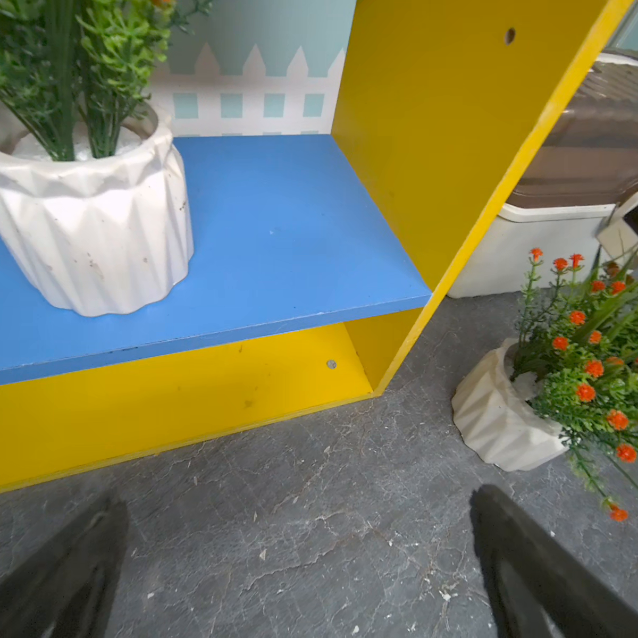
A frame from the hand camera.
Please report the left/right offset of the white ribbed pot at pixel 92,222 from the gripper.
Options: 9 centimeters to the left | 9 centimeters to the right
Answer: 9 centimeters to the left
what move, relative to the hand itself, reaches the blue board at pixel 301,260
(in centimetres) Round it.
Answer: 0 centimeters to the right / 1 centimeter up / 17 centimeters forward
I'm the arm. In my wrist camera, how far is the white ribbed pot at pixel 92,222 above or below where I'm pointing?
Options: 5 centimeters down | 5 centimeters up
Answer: 5 centimeters up
